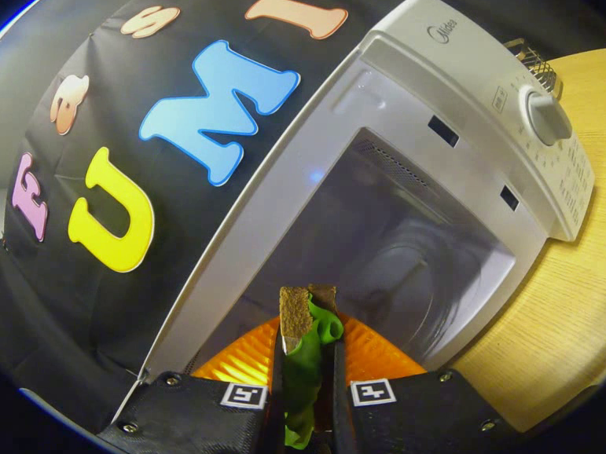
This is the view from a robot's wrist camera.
How far off is the orange ridged plate at x=380, y=354 from whoever took this picture?
A) 0.054 m B) 0.090 m C) 0.032 m
Answer: B
How far away from the viewer does the point at x=182, y=68 sit?
A) 0.461 m B) 1.713 m C) 0.888 m D) 3.301 m
Answer: A
distance from camera to the point at x=148, y=319?
A) 0.558 m B) 0.317 m C) 0.180 m D) 0.103 m
Answer: A
What's the distance to the point at x=125, y=255 from the camera position?
A) 0.340 m B) 0.534 m
Answer: B
